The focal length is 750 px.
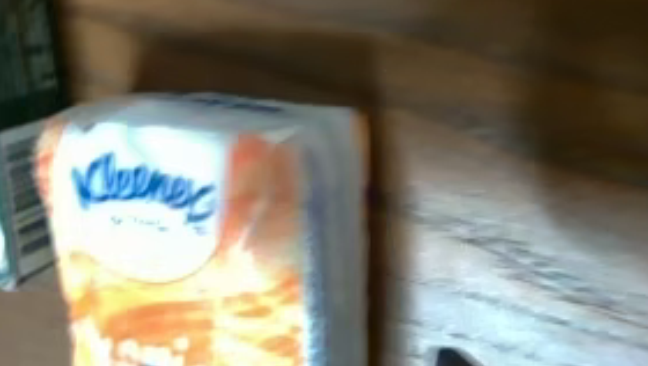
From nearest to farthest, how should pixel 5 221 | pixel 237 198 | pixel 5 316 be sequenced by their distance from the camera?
pixel 237 198 < pixel 5 221 < pixel 5 316

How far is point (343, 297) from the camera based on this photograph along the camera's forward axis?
0.124 m

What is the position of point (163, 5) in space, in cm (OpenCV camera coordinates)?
(-3.1, -3.4, 14.1)

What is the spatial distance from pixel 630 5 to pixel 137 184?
76mm

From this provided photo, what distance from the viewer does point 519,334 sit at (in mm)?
129

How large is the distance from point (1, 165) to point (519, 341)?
0.101m

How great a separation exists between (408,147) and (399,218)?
0.013m

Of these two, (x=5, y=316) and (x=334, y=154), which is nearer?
(x=334, y=154)

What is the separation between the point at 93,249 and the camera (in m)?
0.124

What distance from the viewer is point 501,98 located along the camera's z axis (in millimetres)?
120

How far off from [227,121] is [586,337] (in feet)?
0.216

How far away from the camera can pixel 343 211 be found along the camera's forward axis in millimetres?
123

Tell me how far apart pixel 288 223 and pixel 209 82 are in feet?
0.140

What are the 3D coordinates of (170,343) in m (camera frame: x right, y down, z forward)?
(-0.026, 0.026, 0.122)

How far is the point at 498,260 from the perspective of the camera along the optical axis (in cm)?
12.7

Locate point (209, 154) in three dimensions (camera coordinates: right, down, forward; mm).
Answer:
(-17, -4, 111)

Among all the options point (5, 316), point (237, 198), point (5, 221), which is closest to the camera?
point (237, 198)

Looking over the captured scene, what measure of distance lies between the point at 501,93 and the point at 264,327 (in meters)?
0.051

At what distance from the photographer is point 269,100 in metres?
0.136

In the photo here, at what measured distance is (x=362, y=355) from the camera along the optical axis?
0.135 metres

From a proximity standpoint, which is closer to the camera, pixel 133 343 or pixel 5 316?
pixel 133 343

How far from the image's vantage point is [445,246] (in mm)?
130

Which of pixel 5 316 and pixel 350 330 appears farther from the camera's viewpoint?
pixel 5 316
